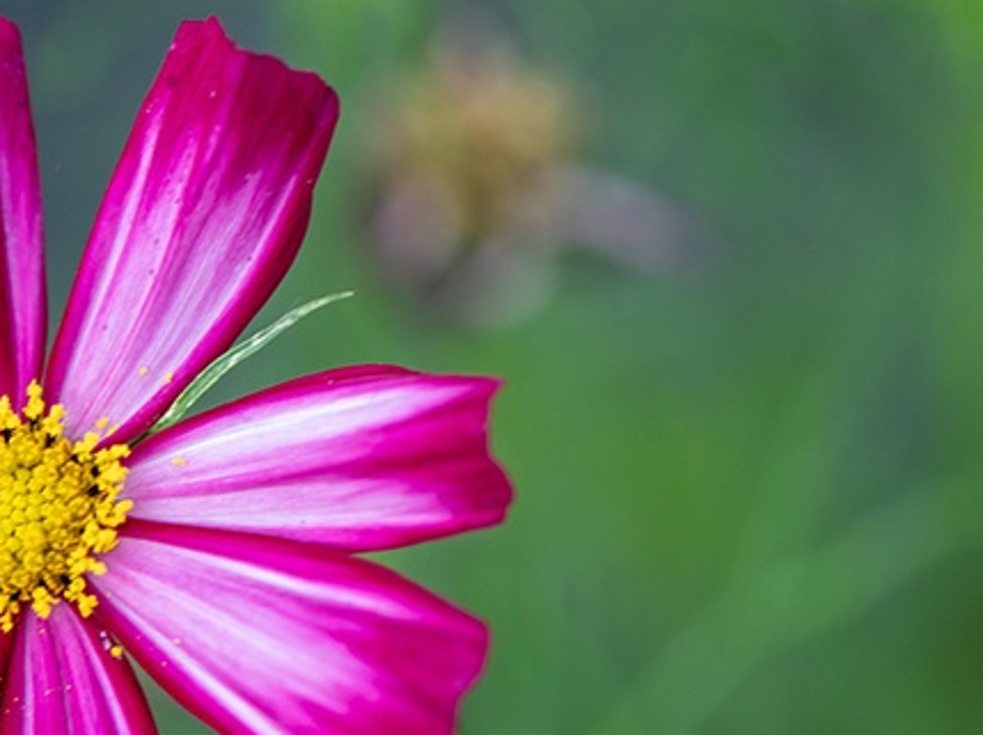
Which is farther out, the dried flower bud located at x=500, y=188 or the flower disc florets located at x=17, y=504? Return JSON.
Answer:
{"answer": "dried flower bud"}
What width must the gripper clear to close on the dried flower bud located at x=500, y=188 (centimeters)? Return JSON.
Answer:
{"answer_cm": 2.4}
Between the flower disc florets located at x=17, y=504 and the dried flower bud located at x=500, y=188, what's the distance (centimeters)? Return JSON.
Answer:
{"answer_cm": 10.8}
